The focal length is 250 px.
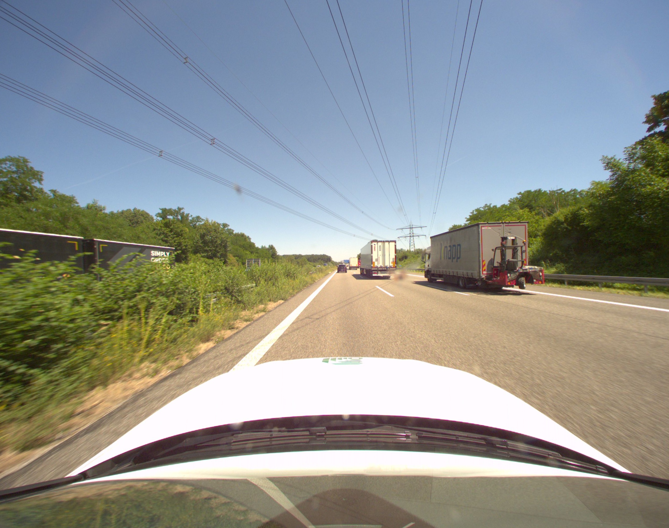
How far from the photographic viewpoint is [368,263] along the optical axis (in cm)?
2848

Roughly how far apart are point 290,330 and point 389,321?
2.54 meters

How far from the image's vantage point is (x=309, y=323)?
6575 millimetres

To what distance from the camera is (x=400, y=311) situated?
7948 millimetres

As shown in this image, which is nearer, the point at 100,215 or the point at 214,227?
the point at 100,215

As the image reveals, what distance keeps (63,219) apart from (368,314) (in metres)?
35.2

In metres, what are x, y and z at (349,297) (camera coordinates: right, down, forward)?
(0.47, 1.62, 11.75)

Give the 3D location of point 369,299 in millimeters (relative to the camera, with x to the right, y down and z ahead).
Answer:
(1305, 1592, 10787)

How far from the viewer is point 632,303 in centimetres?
882

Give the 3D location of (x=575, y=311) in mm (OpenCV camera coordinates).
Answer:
(7289, 1477, 7706)

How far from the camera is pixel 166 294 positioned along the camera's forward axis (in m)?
5.20

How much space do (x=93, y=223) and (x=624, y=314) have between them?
129 feet

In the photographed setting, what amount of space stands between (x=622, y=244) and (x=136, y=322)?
27947 mm

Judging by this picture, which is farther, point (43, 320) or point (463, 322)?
point (463, 322)

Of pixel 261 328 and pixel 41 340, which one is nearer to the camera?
pixel 41 340

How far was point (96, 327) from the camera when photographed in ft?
11.0

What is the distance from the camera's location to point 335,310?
844cm

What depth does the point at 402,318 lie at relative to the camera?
23.1ft

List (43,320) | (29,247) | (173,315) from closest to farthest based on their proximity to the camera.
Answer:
(43,320), (173,315), (29,247)

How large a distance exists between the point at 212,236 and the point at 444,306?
5595 centimetres

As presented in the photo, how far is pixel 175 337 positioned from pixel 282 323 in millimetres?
2457

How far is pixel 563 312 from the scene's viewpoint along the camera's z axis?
7.49 meters

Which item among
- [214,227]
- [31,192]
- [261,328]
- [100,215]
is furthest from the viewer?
[214,227]
